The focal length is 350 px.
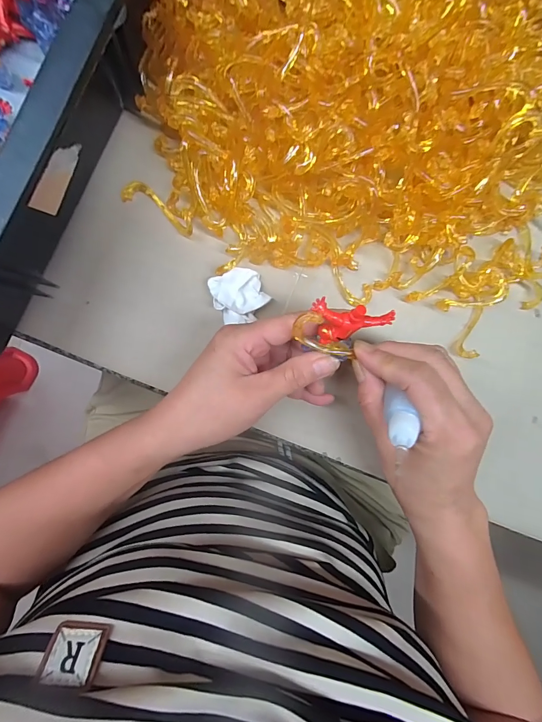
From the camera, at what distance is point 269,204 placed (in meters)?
0.268

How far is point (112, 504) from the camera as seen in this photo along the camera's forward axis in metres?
0.256

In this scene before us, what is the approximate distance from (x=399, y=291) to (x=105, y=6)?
250 millimetres

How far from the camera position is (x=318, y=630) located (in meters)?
0.192

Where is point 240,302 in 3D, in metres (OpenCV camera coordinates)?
(-0.023, -0.044, 0.267)

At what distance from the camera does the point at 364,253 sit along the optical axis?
0.286 metres

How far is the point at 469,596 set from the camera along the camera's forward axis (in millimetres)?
248

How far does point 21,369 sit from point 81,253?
0.854 m

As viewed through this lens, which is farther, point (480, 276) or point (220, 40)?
point (480, 276)

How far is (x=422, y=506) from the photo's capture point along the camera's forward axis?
9.04 inches

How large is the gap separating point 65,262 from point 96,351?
7.0 cm

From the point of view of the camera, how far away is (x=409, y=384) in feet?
0.657

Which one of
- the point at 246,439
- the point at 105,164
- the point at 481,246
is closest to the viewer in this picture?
the point at 105,164

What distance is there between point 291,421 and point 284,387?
75 millimetres

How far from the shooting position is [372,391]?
0.228 metres

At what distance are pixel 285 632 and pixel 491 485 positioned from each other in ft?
0.725

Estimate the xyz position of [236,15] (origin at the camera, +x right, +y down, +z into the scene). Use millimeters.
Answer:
(-22, -213, 218)

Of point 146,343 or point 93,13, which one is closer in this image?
point 93,13

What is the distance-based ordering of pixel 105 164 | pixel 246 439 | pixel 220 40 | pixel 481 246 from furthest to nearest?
pixel 246 439, pixel 481 246, pixel 105 164, pixel 220 40

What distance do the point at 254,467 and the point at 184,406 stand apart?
148mm

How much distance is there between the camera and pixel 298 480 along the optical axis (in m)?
0.347

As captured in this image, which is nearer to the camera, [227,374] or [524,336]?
[227,374]

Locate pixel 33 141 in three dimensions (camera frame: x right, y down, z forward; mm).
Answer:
(-114, -105, 170)
